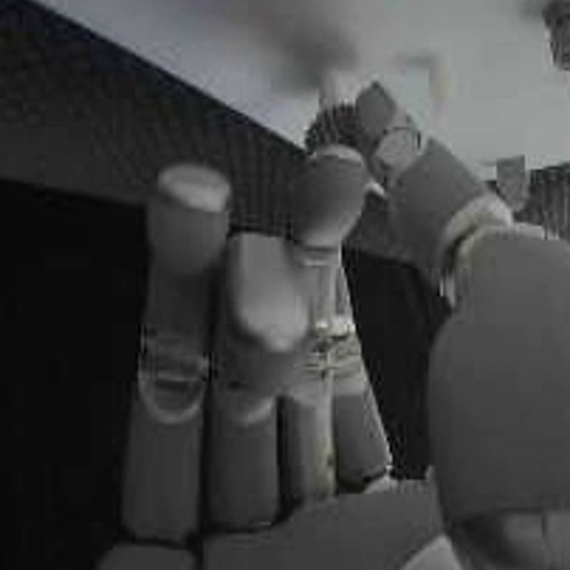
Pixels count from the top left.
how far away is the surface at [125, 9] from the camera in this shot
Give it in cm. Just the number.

9.4

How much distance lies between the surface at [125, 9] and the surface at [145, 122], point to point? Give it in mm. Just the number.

71

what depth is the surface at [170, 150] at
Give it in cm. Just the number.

19.2

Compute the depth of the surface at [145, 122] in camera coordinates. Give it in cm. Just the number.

16.3

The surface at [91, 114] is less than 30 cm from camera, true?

Yes.

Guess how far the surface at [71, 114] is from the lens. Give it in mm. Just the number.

147

